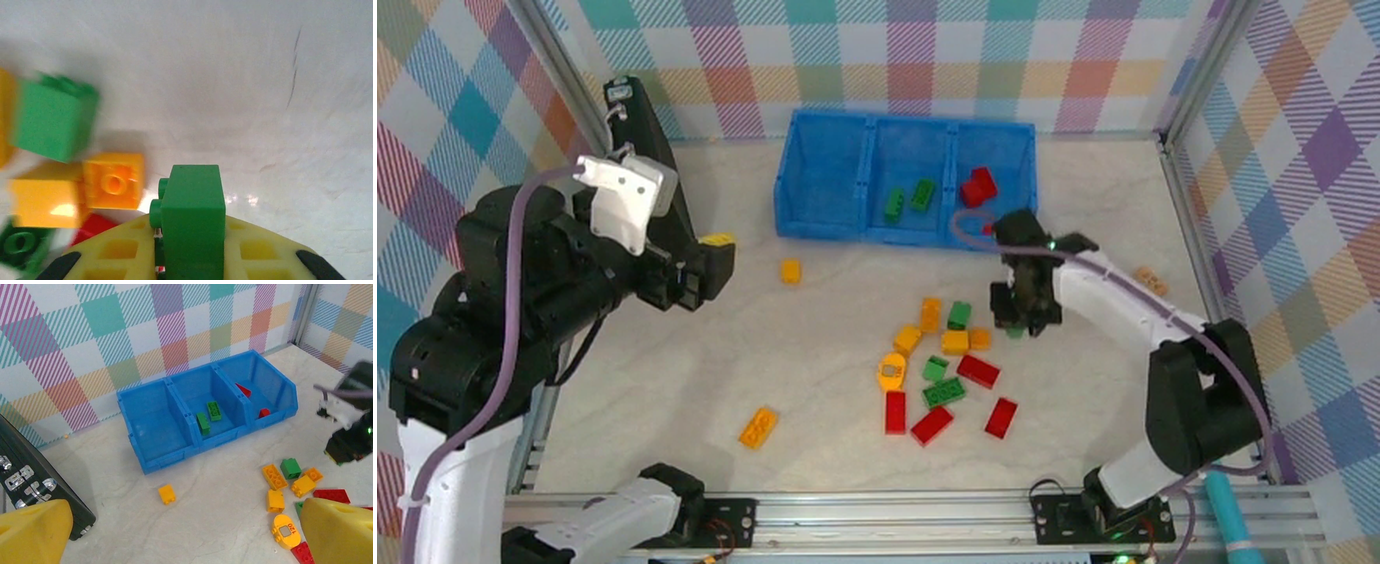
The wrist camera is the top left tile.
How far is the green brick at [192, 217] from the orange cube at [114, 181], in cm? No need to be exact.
9 centimeters
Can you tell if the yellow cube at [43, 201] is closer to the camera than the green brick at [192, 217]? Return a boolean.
False
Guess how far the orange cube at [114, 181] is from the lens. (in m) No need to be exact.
0.14 meters
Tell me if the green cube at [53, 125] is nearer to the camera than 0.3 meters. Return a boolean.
True
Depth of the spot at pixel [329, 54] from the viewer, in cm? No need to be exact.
14 centimeters
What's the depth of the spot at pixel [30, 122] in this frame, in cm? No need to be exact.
12 centimeters
